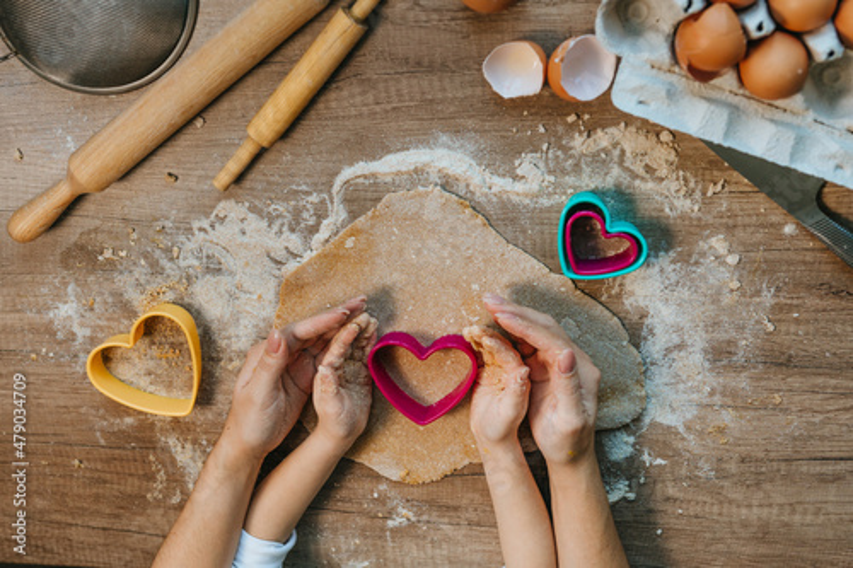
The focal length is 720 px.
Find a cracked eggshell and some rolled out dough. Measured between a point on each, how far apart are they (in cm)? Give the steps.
Cracked eggshell: at (580, 69), depth ≈ 49.1 cm
Rolled out dough: at (441, 299), depth ≈ 52.3 cm
Difference across the image ≈ 18.4 cm
Depth difference = 52.3 - 49.1 = 3.2 cm
Total distance = √(difference across the image² + depth difference²) = √(18.4² + 3.2²) = 18.7 cm
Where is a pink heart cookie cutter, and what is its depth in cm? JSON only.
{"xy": [422, 355], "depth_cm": 49.6}
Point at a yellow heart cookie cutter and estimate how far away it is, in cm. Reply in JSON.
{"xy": [135, 393], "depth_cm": 54.7}
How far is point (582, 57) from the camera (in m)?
0.486
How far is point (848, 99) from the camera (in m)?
0.444
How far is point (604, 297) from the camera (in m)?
0.527
